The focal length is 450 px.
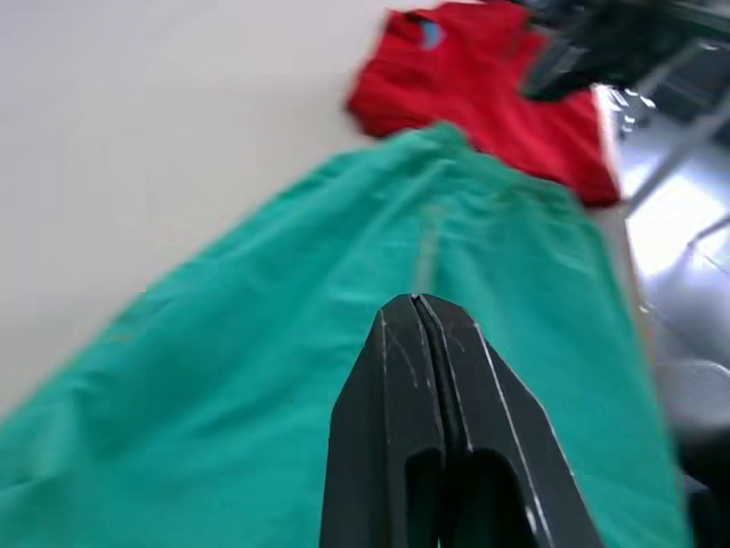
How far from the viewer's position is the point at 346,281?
21.6cm

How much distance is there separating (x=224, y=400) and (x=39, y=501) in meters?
0.062

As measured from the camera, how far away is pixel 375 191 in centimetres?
25.8

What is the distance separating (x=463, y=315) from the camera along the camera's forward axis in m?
0.080

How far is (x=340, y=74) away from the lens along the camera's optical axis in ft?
1.204

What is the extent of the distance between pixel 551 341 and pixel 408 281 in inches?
3.15

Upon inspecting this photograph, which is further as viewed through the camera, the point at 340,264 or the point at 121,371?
the point at 340,264

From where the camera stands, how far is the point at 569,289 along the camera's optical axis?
0.248 m

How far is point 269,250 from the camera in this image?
20.7cm

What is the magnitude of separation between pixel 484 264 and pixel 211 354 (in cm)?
14.8

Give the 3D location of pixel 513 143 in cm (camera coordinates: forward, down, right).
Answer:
(34.4, -9.9, 11.4)

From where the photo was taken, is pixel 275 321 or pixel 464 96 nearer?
pixel 275 321

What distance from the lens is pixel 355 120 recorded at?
0.332m

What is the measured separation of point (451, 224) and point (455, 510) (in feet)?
0.676

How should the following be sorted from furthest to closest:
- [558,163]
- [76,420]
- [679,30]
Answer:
[558,163] > [679,30] > [76,420]

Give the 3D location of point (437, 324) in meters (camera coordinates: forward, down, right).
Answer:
(0.077, 0.009, 0.012)

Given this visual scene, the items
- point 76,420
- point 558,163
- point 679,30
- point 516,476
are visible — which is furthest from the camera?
point 558,163

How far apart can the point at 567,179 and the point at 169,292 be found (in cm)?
28.2

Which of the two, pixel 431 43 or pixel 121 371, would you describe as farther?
pixel 431 43

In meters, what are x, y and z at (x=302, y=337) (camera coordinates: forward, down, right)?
(0.196, 0.028, -0.027)

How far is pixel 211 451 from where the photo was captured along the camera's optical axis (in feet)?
0.530

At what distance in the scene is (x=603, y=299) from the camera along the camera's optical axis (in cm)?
24.7

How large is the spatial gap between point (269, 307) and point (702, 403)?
0.393 meters
